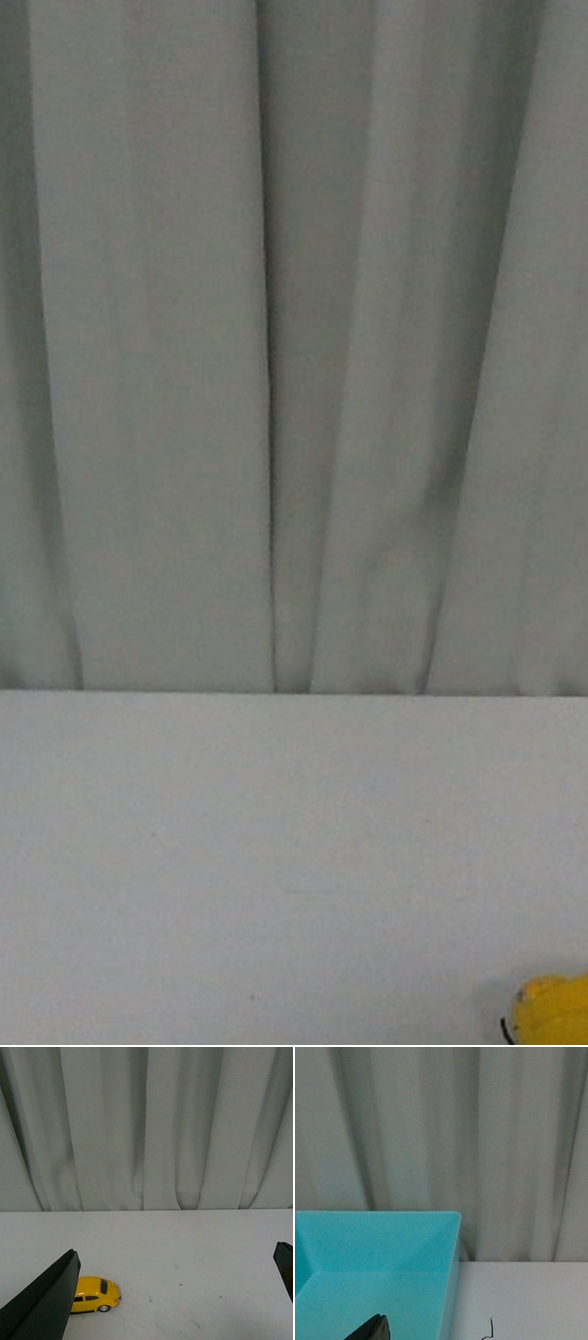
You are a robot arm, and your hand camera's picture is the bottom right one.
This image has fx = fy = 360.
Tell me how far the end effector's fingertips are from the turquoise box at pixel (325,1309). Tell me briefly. Roughly 444 mm.
